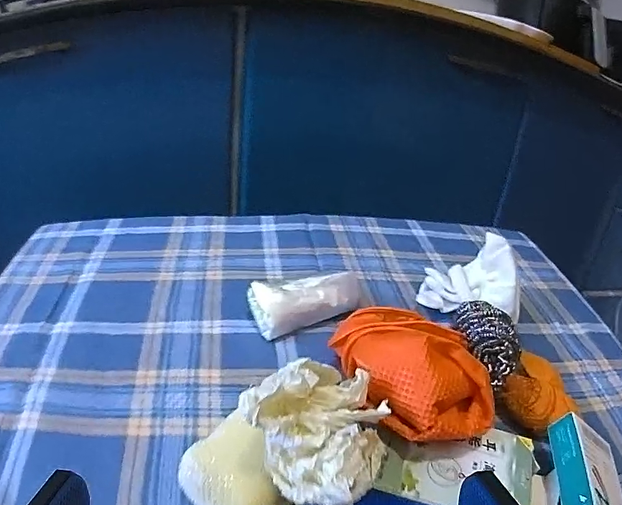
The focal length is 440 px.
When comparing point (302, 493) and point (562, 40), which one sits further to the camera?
point (562, 40)

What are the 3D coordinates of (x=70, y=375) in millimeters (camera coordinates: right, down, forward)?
(-146, 69, 234)

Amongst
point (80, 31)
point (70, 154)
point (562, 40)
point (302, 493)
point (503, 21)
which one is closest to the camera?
point (302, 493)

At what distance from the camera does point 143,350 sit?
0.856 feet

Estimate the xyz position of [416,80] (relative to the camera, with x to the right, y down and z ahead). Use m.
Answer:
(0.151, -0.253, 0.597)

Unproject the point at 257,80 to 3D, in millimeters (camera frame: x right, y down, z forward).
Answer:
(-64, -224, 539)

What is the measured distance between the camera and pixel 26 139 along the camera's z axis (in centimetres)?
47.3

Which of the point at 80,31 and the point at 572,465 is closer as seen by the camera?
the point at 572,465

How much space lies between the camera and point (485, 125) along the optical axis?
26.12 inches

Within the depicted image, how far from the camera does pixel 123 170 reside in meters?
0.542

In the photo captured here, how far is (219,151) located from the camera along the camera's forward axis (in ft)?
1.883

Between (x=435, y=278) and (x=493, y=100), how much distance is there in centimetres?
46.0

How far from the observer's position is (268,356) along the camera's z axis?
26.9 cm

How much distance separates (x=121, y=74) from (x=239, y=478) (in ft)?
1.619

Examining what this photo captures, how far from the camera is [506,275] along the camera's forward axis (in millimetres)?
303

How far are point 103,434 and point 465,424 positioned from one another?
18.2cm

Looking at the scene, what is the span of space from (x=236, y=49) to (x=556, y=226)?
0.693 metres

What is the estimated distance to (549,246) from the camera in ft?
2.774

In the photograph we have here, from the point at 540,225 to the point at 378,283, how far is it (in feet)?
2.002

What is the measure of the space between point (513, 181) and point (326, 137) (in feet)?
1.188

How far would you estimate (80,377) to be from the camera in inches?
9.20

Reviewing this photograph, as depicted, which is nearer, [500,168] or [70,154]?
[70,154]

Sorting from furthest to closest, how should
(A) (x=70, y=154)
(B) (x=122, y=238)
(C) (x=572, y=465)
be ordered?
(A) (x=70, y=154)
(B) (x=122, y=238)
(C) (x=572, y=465)
